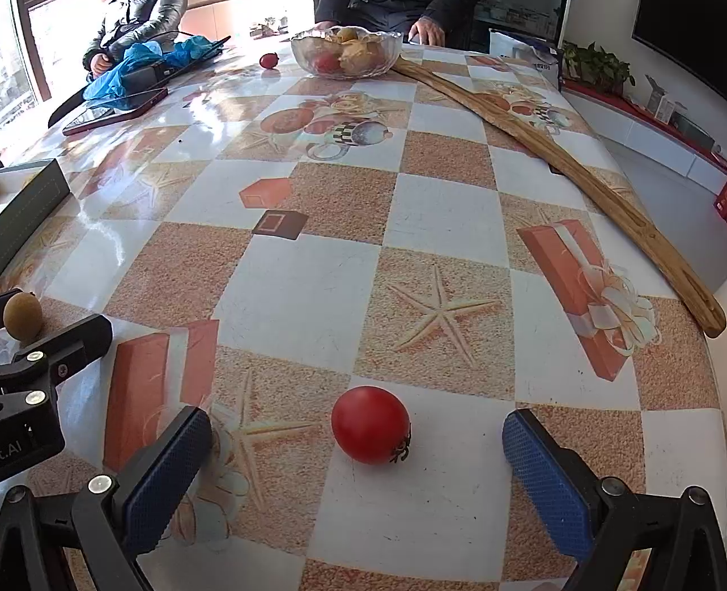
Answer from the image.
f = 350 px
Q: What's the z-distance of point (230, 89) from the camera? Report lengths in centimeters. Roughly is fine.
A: 32
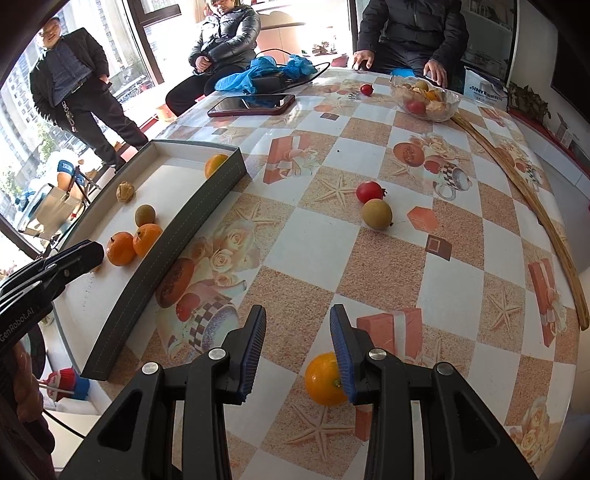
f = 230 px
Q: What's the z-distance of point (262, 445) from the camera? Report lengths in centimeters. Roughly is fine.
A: 12
